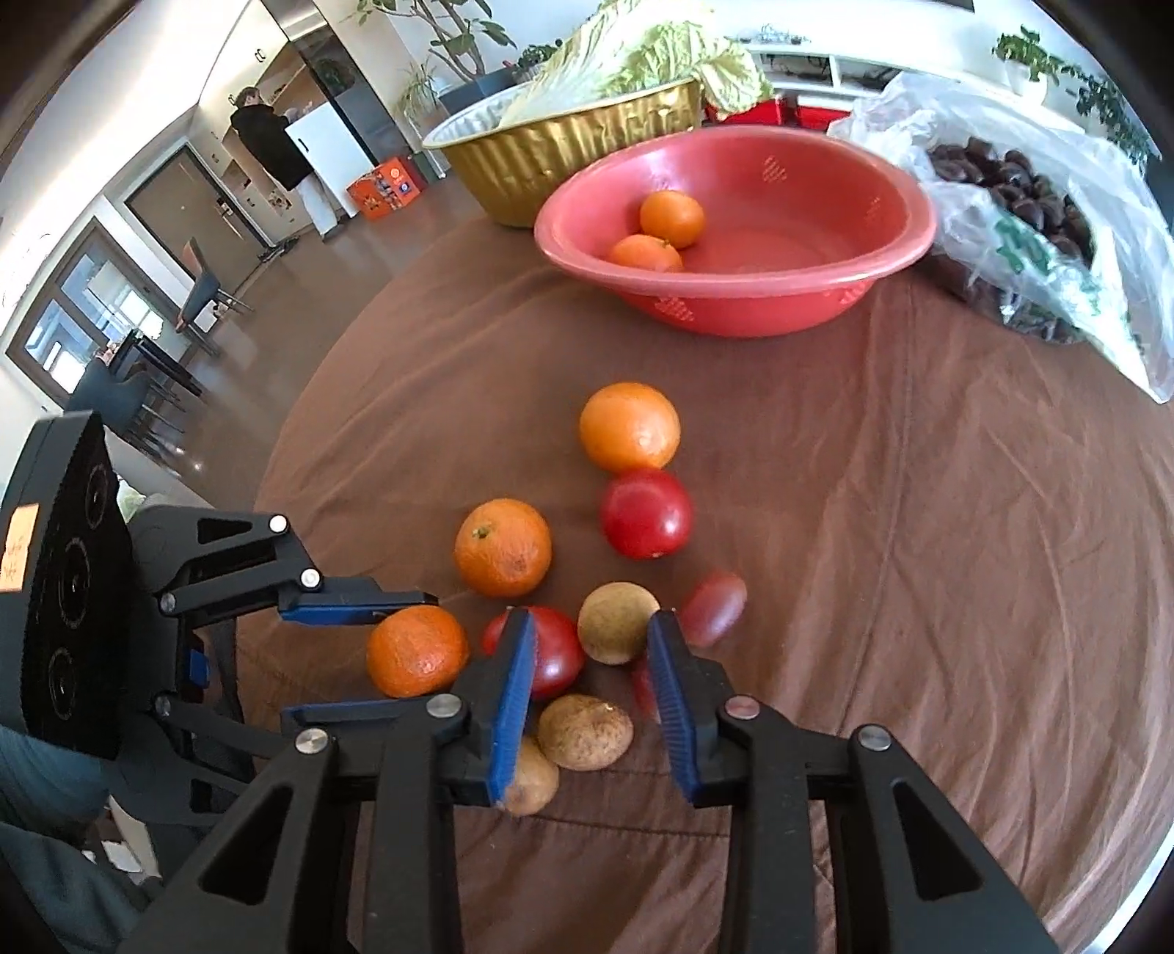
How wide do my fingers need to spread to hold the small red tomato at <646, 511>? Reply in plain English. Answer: Probably around 3.0 cm.
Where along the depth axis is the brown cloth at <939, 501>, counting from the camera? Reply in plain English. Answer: Around 12.6 cm.
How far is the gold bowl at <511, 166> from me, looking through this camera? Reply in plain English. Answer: Approximately 23.9 cm.
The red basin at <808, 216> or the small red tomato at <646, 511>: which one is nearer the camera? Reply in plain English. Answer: The small red tomato is closer.
